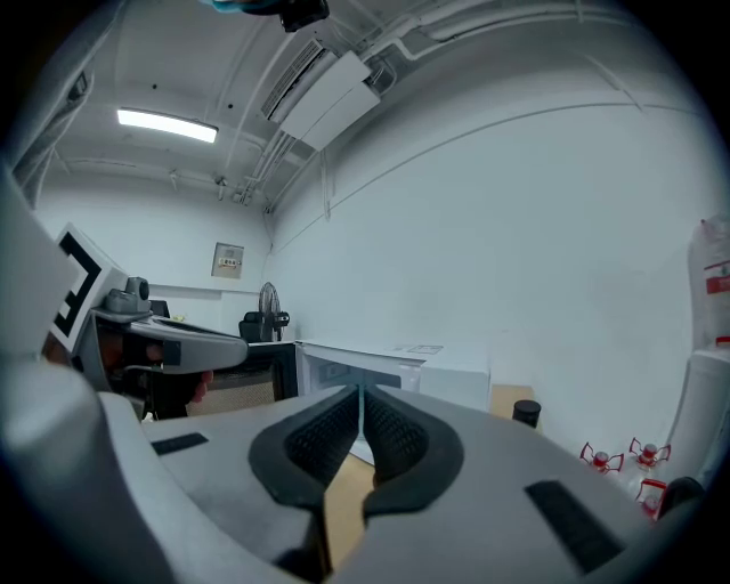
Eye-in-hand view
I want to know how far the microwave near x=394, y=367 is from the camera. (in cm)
Roughly 25.2 centimetres from the viewpoint.
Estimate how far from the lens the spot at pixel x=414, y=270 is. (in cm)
It's roughly 95.4 centimetres from the lens.
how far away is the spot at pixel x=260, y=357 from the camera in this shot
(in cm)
Maybe 35.5 centimetres.
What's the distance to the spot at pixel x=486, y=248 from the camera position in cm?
Its depth is about 70.1 centimetres.
